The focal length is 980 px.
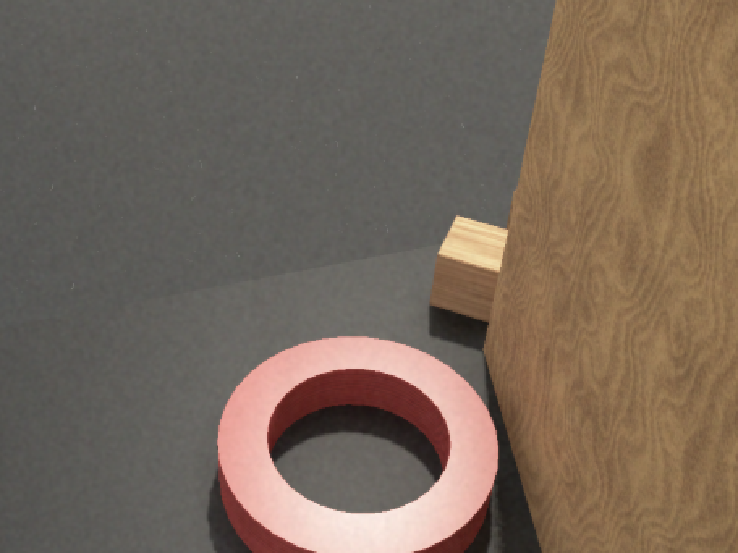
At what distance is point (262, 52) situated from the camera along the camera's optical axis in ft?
7.402

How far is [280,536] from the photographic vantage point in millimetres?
369

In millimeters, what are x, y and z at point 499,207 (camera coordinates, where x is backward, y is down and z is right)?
(-1873, -131, 249)

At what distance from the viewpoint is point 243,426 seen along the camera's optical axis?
16.00 inches

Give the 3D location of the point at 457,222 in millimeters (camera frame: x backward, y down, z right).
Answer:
(-502, -28, 45)

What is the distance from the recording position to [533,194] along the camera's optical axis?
39.6 centimetres

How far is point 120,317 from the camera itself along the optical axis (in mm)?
482

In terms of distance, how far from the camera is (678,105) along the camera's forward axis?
0.873 feet

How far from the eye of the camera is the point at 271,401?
41.7 centimetres

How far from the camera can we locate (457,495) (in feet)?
1.273

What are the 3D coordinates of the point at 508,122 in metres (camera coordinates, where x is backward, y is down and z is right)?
(-2.105, -0.332, 0.300)

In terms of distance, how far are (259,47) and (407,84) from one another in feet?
1.191

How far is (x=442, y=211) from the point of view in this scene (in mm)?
1853
